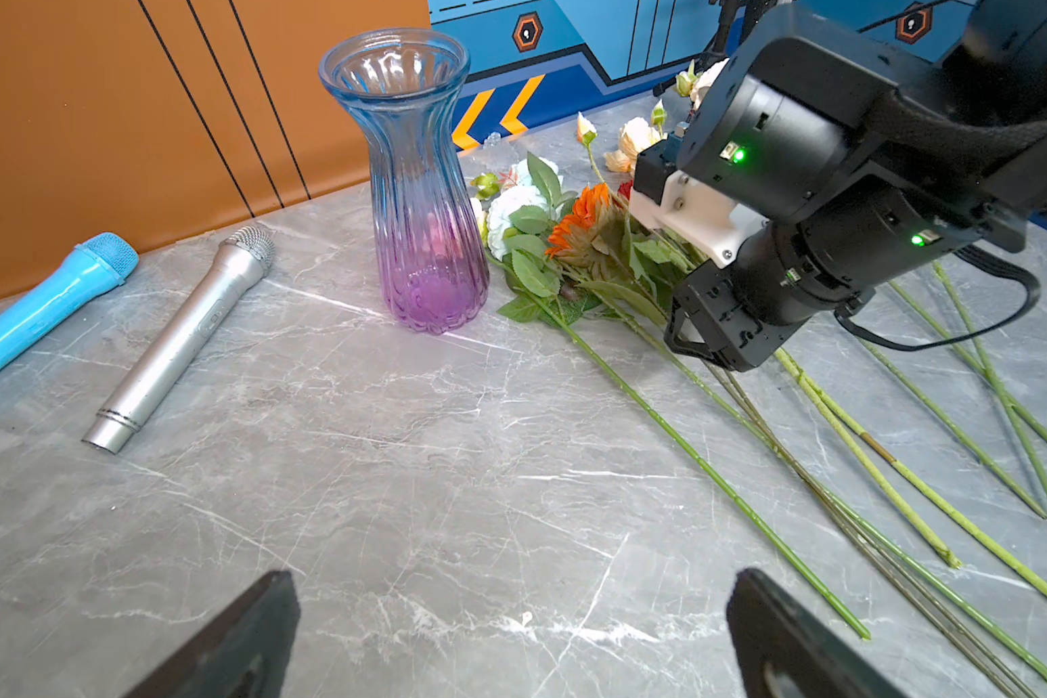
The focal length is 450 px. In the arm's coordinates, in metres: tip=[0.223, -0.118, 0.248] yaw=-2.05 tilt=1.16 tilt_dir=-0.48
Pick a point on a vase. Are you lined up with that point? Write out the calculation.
Vase: at (392, 74)
Spot straight below the gripper: (519, 689)
Error right in the image ≈ -0.091 m
Error up in the image ≈ 0.328 m
Image right, in the arm's axes = (cos(yaw), sin(yaw)) = (cos(-2.05), sin(-2.05)) = (-0.461, -0.887)
Image up, in the arm's axes = (-sin(yaw), cos(yaw)) = (0.887, -0.461)
Move = error right × image right + error up × image up = -0.091 × (-0.461, -0.887) + 0.328 × (0.887, -0.461) = (0.333, -0.070) m
Target = tip + move = (0.223, -0.118) + (0.333, -0.070) = (0.556, -0.188) m
Length of the move = √(0.333² + (-0.070)²) = 0.340 m
Lined up (within 0.02 m)? 0.340 ≥ 0.02, so no
